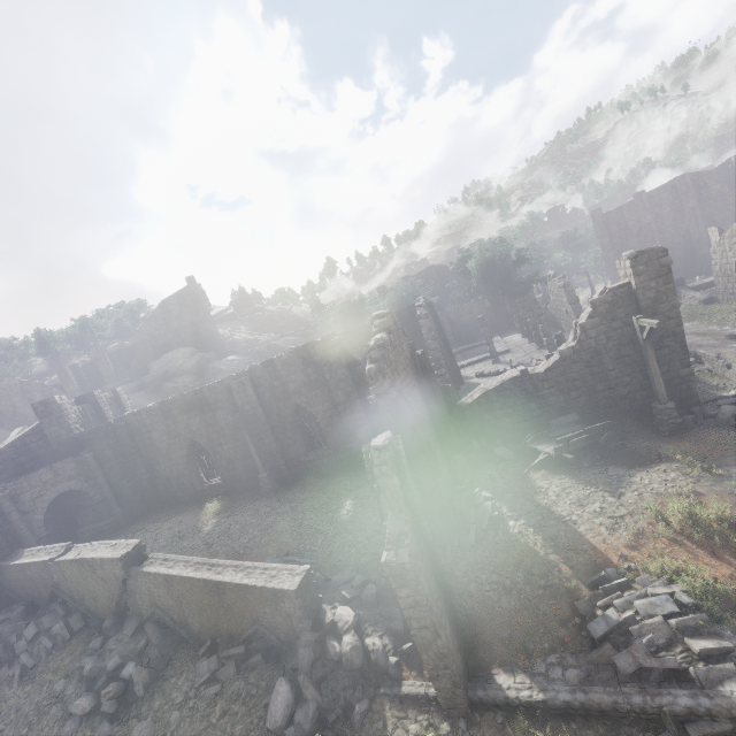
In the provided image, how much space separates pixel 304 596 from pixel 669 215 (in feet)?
195

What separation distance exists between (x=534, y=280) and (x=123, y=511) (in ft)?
145

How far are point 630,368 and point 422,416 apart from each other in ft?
33.1

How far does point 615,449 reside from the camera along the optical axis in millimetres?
14469

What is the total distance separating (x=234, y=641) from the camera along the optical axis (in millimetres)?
11062

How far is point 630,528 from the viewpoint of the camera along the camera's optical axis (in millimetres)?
10289

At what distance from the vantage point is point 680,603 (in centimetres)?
798

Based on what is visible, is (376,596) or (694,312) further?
(694,312)

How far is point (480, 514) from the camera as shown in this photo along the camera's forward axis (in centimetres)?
1259

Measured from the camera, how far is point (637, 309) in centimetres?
1539

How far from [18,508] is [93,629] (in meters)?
9.04

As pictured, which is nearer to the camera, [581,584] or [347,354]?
[581,584]

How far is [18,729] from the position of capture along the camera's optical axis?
10.9 meters

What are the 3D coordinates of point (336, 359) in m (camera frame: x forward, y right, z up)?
(18.61, -1.60, 0.44)

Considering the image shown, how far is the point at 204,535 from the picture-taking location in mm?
17719

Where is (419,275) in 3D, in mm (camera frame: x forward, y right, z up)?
(59156, 8226, 14881)

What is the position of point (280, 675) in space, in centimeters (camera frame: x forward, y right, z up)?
(1002, -239, -837)

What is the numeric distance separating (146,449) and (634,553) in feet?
82.0

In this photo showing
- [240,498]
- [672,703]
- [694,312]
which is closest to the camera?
[672,703]

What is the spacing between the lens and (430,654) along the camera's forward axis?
7781mm

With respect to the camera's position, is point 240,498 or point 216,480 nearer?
point 240,498

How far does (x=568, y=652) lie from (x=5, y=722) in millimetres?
16369

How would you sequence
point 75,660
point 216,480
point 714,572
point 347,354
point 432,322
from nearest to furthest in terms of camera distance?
point 714,572
point 75,660
point 347,354
point 216,480
point 432,322
